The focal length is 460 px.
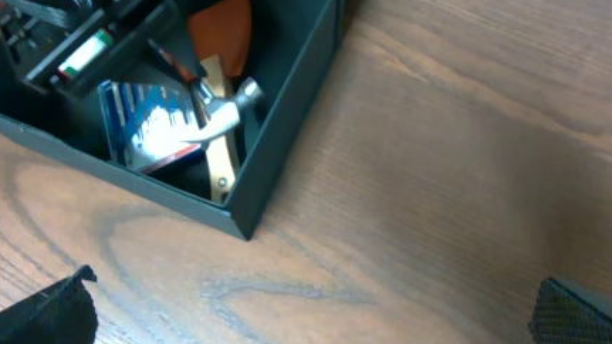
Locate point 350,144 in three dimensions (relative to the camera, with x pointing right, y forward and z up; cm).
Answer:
(3.5, 36.1, 2.2)

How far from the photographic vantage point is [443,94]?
377 mm

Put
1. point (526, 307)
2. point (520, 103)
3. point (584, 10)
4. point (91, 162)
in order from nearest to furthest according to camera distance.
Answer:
point (91, 162)
point (526, 307)
point (520, 103)
point (584, 10)

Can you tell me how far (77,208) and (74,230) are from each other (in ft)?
0.056

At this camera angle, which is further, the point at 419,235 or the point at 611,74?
the point at 611,74

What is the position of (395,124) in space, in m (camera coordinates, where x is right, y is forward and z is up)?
(0.072, 0.368, 0.038)

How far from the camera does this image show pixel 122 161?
0.347 meters

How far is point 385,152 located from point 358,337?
0.136m

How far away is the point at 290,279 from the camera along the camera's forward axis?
0.326 metres

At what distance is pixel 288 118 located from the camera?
32.3 centimetres

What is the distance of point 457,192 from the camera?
34.8 cm

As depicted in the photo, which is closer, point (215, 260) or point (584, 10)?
point (215, 260)

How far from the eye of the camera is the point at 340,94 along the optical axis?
0.377 m

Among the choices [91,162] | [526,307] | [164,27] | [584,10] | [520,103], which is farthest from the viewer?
[584,10]

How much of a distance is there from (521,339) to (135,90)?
329 millimetres

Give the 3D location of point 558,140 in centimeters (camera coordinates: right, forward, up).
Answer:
(20.2, 36.3, 2.6)

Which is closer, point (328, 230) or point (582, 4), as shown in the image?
point (328, 230)

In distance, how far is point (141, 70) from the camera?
25.0 cm

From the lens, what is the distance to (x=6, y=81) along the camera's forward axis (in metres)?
0.323

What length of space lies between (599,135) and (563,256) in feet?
0.356

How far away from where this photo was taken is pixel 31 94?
1.146 ft

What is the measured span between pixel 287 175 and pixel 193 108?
0.284 feet

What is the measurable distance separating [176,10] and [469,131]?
243mm
